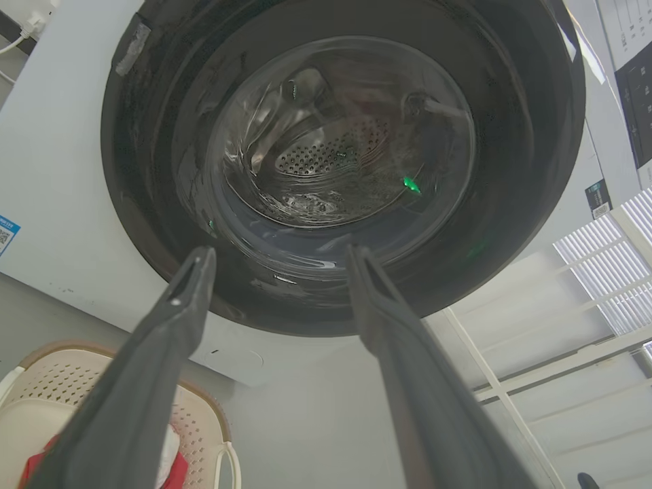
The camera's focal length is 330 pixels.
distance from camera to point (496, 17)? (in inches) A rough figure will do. 11
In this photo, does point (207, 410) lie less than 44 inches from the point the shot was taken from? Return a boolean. True
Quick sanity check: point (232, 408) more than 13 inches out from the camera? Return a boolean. True
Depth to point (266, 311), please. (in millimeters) 486
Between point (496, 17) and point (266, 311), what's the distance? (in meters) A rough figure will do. 0.42
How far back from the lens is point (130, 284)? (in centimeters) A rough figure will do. 48
